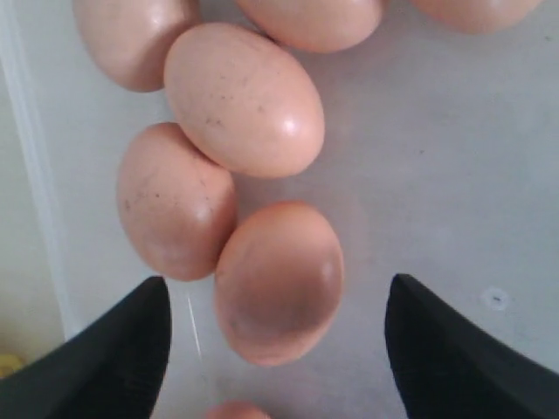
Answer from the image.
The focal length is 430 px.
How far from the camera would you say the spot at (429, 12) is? The camera is 11.3 cm from the spot at (429, 12).
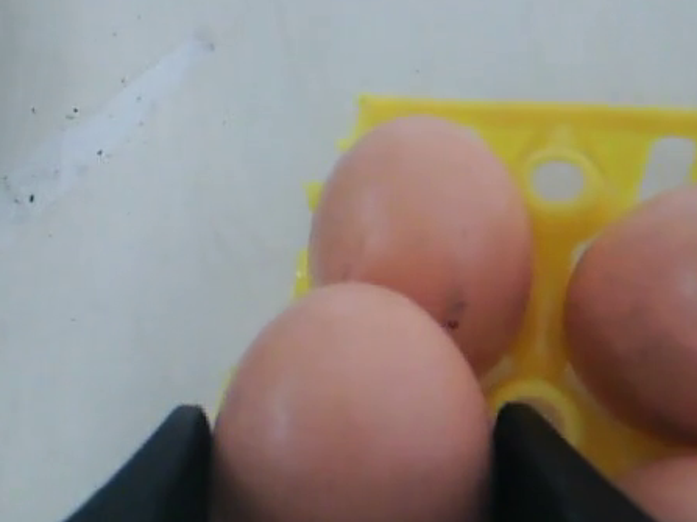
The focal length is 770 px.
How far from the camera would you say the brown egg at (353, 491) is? The camera is 9.3 cm from the brown egg at (353, 491).
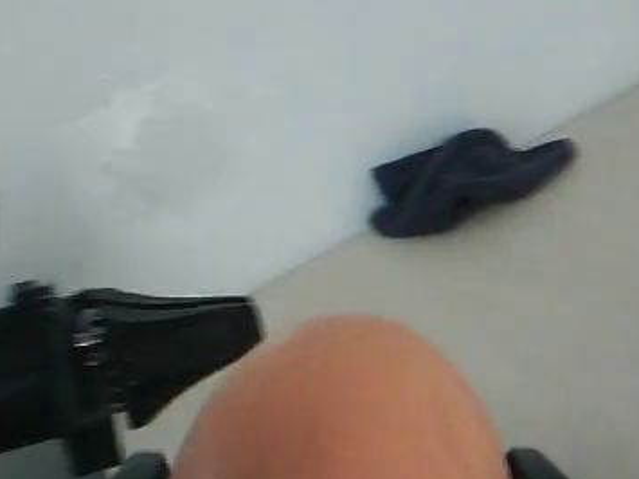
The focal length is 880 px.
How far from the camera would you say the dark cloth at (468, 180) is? The camera is 84.2 cm from the dark cloth at (468, 180).
